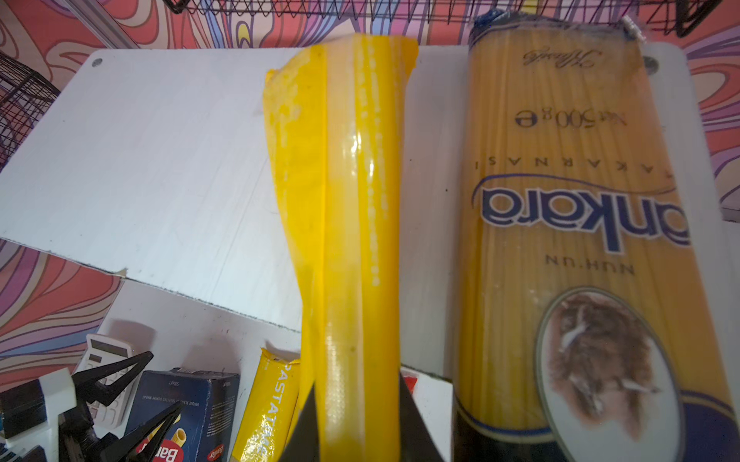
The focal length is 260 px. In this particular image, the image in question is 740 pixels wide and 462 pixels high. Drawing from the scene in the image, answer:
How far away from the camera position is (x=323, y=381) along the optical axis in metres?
0.068

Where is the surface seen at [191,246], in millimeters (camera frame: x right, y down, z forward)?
(-104, 10, 166)

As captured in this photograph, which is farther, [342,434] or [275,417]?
[275,417]

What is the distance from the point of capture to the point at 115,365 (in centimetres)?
35.2

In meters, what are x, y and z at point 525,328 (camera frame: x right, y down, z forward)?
(0.061, 0.033, 0.093)

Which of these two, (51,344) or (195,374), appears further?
(51,344)

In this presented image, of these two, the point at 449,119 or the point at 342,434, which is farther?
the point at 449,119

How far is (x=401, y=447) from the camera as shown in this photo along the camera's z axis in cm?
6.3

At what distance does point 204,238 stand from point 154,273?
37mm

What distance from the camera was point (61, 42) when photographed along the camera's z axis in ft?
1.558

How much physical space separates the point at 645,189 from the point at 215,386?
1.706 ft

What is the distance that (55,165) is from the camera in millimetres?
224

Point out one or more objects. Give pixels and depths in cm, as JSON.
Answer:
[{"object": "glossy Ankara bag", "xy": [561, 200], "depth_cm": 10.6}]

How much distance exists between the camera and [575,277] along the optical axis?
9.5cm

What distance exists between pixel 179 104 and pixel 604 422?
309 millimetres

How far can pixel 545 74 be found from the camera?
0.129m

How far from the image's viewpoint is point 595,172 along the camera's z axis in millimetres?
108

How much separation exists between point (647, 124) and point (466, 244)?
9.4cm
